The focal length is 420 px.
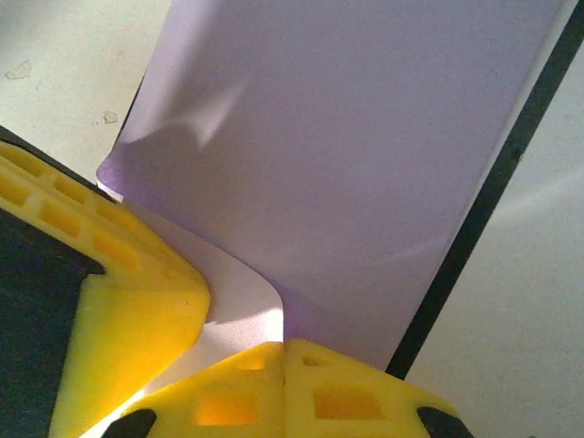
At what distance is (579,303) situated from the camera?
0.249ft

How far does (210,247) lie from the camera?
0.109 metres

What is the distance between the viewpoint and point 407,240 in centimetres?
8.9

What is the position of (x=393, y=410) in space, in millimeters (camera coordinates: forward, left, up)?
(64, -15, -28)

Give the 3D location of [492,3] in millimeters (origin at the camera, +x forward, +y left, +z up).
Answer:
(87, -41, 44)

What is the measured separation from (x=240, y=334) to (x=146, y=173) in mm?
54

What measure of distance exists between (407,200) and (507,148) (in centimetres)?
2.1

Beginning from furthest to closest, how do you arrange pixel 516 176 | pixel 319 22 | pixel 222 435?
1. pixel 319 22
2. pixel 516 176
3. pixel 222 435

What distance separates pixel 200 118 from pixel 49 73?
7.3 cm

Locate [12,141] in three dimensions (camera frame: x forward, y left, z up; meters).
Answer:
(0.098, 0.068, 0.019)

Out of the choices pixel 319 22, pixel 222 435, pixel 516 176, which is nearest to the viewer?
pixel 222 435

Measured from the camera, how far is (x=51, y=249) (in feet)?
0.216

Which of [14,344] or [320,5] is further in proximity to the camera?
[320,5]

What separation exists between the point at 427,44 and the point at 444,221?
0.127ft

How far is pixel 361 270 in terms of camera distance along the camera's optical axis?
9.2cm

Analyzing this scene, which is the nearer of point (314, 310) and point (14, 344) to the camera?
point (14, 344)

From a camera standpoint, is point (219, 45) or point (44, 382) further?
point (219, 45)

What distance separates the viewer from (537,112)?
0.081 metres

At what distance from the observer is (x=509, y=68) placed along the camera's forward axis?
0.084 metres

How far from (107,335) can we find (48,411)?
1.7 centimetres

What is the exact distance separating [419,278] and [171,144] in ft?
0.248

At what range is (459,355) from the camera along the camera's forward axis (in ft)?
0.272

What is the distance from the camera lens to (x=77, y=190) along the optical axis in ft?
0.331
